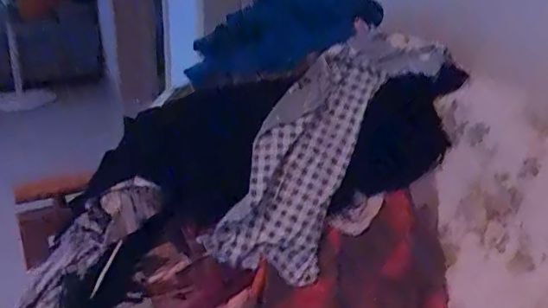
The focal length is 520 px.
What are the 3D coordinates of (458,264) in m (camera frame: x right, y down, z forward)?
(0.279, 0.167, 0.789)

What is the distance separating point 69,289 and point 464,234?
0.597 metres

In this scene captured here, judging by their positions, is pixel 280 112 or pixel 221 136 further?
pixel 221 136

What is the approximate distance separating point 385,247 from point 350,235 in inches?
2.33

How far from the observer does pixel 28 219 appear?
1.107m

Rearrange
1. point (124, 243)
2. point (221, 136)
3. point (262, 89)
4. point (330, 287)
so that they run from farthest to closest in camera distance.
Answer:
point (221, 136) → point (262, 89) → point (330, 287) → point (124, 243)

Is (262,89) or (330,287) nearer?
(330,287)

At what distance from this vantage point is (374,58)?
0.903 m

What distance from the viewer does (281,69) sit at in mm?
1068

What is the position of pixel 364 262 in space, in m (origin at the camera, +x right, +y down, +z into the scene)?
(0.145, 0.174, 0.839)

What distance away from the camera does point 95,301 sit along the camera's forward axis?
745mm

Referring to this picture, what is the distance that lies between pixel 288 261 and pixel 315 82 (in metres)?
0.299

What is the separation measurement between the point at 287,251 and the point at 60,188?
0.471m

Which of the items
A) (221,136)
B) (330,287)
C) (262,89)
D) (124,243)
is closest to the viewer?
(124,243)

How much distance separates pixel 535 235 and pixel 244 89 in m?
0.539

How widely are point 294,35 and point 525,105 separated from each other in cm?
49.5

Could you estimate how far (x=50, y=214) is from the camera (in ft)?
3.515

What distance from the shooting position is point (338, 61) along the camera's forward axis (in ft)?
2.924

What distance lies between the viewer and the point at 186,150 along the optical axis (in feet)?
3.474

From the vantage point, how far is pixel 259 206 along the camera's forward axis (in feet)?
2.545

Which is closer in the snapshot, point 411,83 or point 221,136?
point 411,83

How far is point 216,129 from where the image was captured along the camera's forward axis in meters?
1.097

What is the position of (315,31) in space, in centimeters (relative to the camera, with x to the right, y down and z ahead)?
(8.7, -26.0, 110.8)
